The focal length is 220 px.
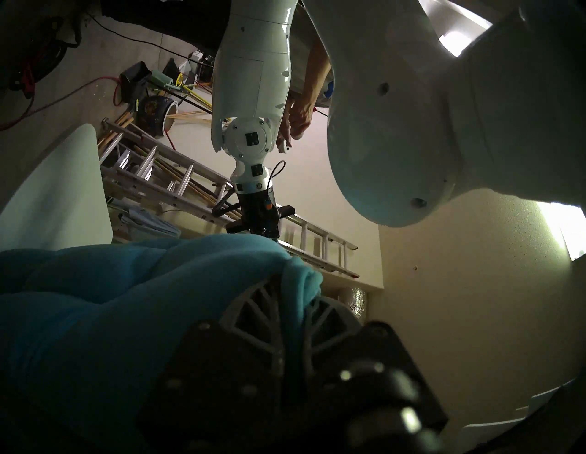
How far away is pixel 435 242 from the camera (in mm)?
2224

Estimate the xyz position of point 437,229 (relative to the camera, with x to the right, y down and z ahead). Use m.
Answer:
(1.593, 0.089, 2.258)

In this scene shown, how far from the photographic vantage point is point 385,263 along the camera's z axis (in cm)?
273.9

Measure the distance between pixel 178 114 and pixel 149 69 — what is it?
20.99 inches

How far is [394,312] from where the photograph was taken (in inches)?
93.23

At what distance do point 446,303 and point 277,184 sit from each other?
2.100 metres

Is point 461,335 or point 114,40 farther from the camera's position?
point 461,335

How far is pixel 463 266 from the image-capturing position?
186.3 centimetres

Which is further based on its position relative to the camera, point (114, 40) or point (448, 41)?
point (448, 41)

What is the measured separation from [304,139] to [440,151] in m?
3.240

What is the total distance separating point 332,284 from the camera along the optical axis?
263.4cm

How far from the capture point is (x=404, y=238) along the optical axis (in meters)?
2.622

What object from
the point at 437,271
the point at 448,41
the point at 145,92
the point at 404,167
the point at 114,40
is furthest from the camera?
the point at 448,41

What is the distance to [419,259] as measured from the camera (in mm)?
2331

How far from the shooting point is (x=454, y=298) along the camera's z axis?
6.024 ft

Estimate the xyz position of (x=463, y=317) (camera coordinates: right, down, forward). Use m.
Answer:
(1.523, 0.836, 1.691)

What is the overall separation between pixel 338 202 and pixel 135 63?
100.49 inches
